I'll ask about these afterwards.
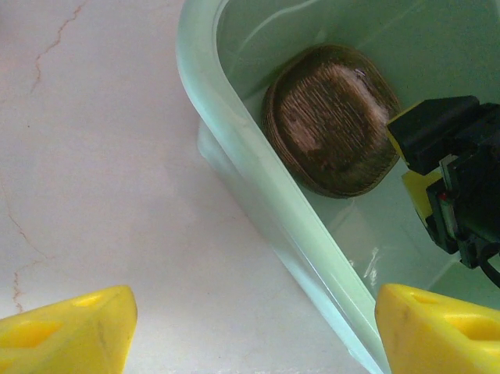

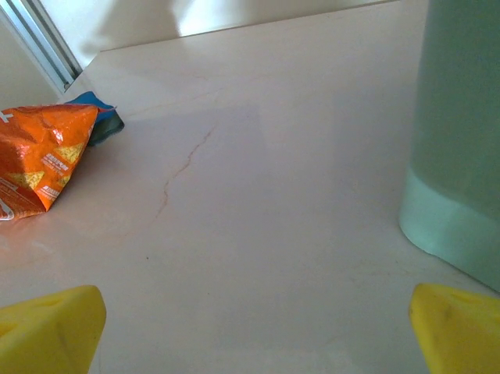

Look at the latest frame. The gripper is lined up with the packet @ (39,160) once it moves 5.6 inches left and 0.0 inches up.
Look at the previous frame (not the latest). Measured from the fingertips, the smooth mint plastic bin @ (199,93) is 3.0 inches away.
